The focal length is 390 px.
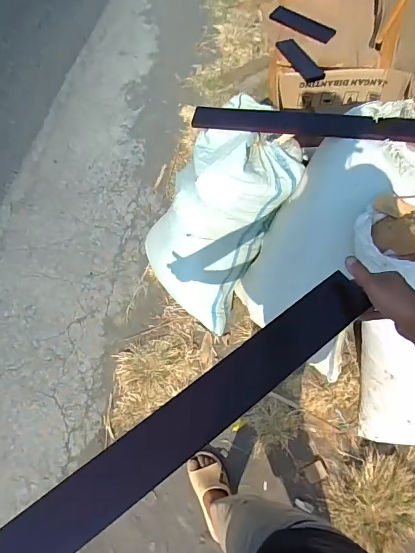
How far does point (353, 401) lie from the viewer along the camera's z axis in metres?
1.34

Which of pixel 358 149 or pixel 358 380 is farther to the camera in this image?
pixel 358 380

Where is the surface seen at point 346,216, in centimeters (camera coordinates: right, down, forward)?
(41.8, -18.0, 116.0)

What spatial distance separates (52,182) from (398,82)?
1.51 m

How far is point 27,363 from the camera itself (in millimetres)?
1424

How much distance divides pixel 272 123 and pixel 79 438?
1221 millimetres

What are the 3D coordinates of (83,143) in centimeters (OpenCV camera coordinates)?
(-61.1, -65.3, 190.4)

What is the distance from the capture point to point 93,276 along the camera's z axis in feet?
5.24

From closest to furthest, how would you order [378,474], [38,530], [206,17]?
[38,530]
[378,474]
[206,17]

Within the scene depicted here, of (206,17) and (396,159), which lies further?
(206,17)

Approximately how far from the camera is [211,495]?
1184 mm

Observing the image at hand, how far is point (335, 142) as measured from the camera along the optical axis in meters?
1.14

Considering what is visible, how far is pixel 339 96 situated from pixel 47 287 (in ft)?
4.65

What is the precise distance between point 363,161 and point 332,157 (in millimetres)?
103

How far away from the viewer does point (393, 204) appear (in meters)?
1.05

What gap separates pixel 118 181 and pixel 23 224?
0.46 m

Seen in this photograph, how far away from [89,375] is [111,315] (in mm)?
237

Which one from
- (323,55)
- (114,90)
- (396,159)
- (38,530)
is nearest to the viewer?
(38,530)

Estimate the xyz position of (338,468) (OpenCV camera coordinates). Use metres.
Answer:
(0.424, 0.621, 1.248)

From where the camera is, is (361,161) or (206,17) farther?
(206,17)

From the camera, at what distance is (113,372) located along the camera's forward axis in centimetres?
141.1

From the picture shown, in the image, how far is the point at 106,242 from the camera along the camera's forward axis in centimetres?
167.6

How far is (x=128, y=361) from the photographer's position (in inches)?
56.15
